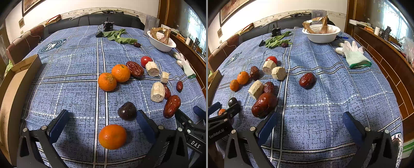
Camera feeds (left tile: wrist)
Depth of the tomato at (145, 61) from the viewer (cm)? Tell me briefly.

The tomato at (145, 61) lies at roughly 16.2cm from the camera.

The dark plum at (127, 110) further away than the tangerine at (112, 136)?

yes

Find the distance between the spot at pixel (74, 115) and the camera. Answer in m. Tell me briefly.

The distance between the lens and the spot at pixel (74, 115) is 0.110m.

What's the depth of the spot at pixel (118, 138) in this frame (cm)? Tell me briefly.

The depth of the spot at pixel (118, 138) is 7.2cm.

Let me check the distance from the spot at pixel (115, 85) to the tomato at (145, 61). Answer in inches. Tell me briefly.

The estimated distance from the tomato at (145, 61) to the spot at pixel (115, 85) is 4.2in.

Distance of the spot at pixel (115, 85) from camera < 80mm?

no

